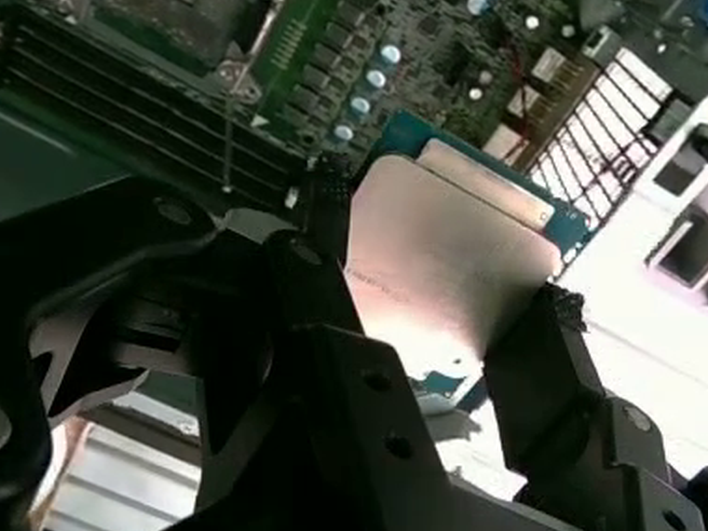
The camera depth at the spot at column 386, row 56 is 32.1 cm.
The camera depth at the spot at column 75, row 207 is 9.8 cm.
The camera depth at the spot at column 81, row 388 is 10.1 cm.
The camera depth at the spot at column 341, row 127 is 33.8 cm.
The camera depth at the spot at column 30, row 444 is 6.5 cm.
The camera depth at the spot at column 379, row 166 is 13.8 cm.
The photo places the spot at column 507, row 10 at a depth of 31.7 cm.
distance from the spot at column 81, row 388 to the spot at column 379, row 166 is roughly 6.6 cm
